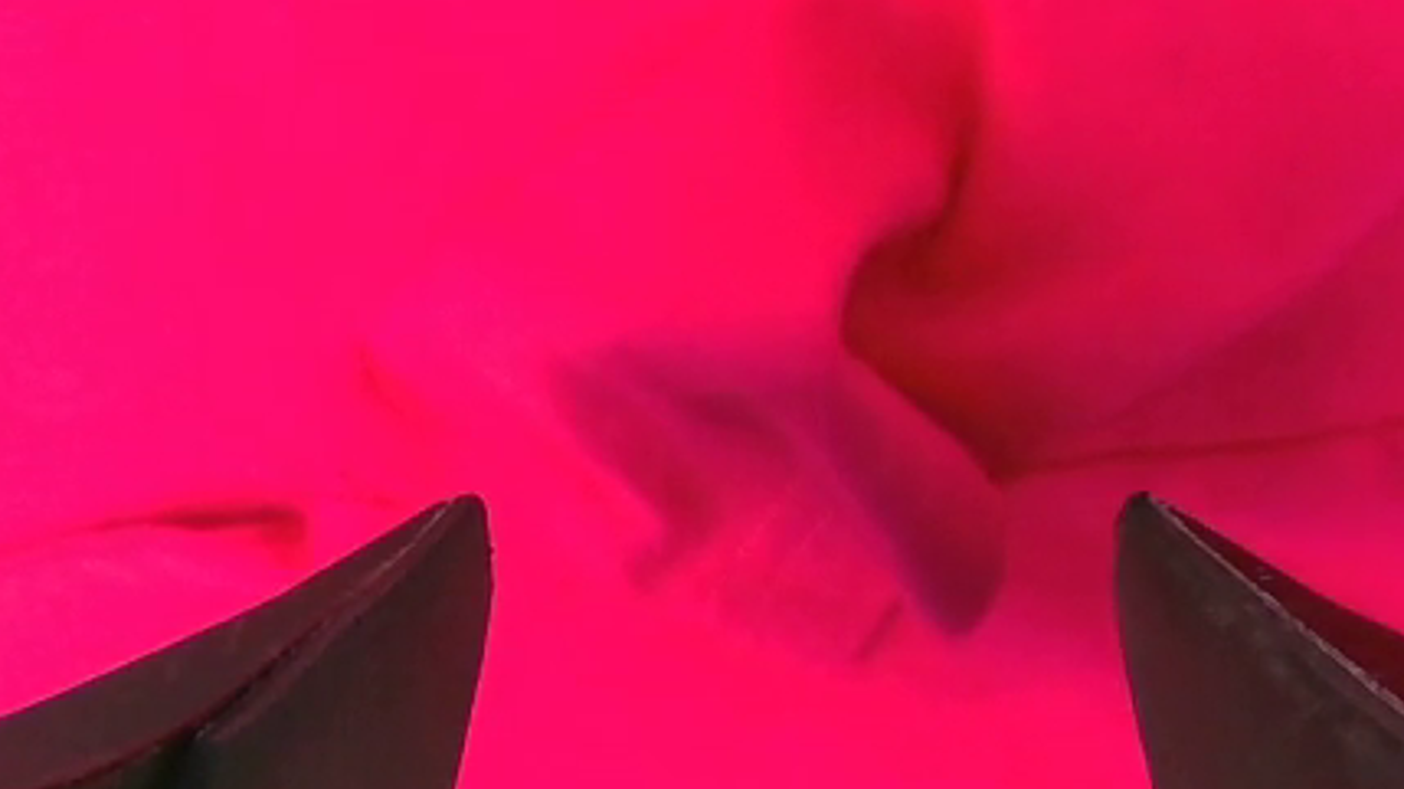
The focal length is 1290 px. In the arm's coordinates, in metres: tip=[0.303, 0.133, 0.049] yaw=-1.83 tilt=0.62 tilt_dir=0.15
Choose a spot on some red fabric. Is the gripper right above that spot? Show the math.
Red fabric: pixel (810, 83)
Going straight down, the gripper lands at: (862, 445)
Offset right in the image ≈ -0.008 m
Offset up in the image ≈ 0.049 m
Image right, in the arm's axes = (cos(yaw), sin(yaw)) = (cos(-1.83), sin(-1.83)) = (-0.256, -0.967)
Image up, in the arm's axes = (-sin(yaw), cos(yaw)) = (0.967, -0.256)
Move = offset right × image right + offset up × image up = -0.008 × (-0.256, -0.967) + 0.049 × (0.967, -0.256) = (0.049, -0.005) m
Goal = tip + move = (0.303, 0.133) + (0.049, -0.005) = (0.352, 0.128) m
Length of the move = √(0.049² + (-0.005)²) = 0.049 m
Lined up (within 0.02 m)? 0.049 ≥ 0.02, so no
